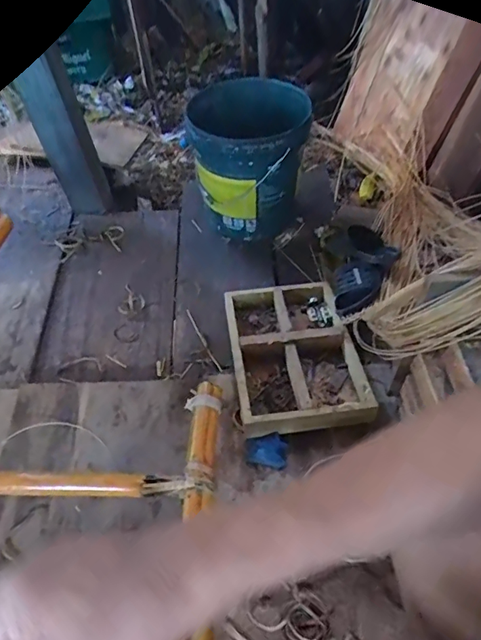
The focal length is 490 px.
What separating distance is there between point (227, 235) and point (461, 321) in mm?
754

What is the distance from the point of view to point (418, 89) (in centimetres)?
151.3

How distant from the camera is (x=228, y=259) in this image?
4.320 ft

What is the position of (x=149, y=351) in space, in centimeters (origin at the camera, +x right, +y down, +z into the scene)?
(-20.9, 7.2, 111.3)

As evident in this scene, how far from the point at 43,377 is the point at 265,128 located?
83.0 cm

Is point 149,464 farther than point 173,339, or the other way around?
point 173,339

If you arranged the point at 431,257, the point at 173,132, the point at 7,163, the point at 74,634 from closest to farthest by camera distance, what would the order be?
the point at 74,634 < the point at 431,257 < the point at 7,163 < the point at 173,132

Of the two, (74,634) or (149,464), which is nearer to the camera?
(74,634)

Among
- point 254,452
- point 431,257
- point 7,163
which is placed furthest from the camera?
point 7,163

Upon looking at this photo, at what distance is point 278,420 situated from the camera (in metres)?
0.91

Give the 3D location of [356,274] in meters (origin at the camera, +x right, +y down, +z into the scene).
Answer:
(0.258, -0.102, 1.086)

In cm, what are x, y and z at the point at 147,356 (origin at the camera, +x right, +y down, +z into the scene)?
(-21.2, 8.3, 110.6)

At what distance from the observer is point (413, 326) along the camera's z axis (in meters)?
0.74

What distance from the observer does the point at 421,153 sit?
1502 millimetres

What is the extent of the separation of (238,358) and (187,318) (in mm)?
216

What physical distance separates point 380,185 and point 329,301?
2.435ft

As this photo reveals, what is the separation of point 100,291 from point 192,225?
1.108ft

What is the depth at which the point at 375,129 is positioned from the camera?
5.485 feet

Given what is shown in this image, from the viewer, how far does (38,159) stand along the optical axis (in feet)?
4.76

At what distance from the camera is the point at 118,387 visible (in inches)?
40.56

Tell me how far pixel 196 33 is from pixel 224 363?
6.344ft

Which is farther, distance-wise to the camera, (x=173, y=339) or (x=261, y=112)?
(x=261, y=112)

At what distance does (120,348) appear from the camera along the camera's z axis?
1.12 meters
